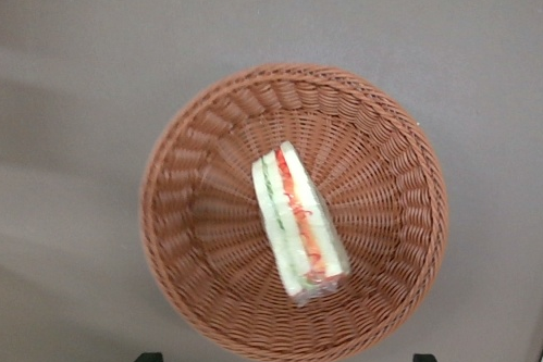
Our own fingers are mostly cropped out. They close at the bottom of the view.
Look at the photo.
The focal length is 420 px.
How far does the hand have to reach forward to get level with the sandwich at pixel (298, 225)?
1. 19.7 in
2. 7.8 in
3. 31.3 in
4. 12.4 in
2
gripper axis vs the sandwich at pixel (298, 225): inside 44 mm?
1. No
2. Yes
2
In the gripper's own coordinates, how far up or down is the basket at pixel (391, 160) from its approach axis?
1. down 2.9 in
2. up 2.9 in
2
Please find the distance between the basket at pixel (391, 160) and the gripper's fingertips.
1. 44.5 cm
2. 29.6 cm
2
